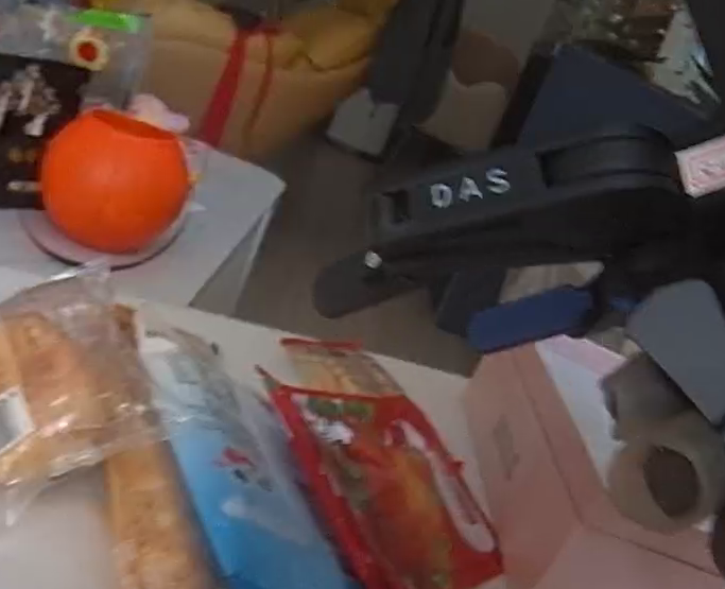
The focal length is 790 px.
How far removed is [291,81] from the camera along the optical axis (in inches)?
77.62

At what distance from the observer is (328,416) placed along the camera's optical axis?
0.985 feet

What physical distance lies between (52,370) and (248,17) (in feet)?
6.175

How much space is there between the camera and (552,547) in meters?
0.305

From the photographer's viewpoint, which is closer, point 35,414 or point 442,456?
point 35,414

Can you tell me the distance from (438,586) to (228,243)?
2.380ft

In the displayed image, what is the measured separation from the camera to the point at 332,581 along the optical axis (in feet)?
0.753

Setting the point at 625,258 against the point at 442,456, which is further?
the point at 442,456

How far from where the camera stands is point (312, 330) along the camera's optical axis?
1.867 m

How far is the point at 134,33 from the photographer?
78.7cm

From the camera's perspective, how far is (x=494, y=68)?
10.126ft

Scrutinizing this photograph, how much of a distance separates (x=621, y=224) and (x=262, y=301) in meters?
1.732

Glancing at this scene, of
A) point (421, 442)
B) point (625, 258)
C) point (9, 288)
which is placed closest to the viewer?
point (625, 258)

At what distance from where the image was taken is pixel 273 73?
1940 millimetres

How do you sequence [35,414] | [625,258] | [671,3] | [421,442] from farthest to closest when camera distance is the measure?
[671,3]
[421,442]
[35,414]
[625,258]

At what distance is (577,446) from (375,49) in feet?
6.053

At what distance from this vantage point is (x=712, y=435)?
182mm

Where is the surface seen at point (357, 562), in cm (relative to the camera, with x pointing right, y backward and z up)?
(-0.1, -25.0, -8.7)

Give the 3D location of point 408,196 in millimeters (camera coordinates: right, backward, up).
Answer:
(12, -202, 25)

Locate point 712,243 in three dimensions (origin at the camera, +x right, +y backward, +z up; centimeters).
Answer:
(8.7, -18.3, 1.5)

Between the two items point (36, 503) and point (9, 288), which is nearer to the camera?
point (36, 503)

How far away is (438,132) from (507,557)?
3097 mm

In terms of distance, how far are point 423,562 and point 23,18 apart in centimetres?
74.6
